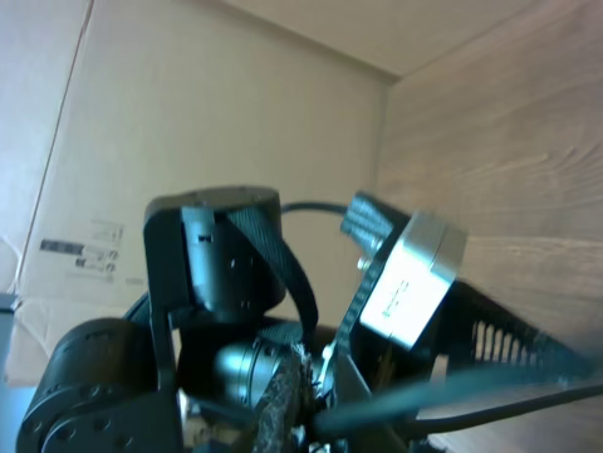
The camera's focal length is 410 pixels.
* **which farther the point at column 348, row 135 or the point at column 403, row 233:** The point at column 348, row 135.
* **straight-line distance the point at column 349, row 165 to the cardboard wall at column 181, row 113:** 0.394 metres.
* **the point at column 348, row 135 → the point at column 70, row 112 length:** 0.579 metres.
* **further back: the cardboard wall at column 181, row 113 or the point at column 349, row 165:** The point at column 349, row 165.
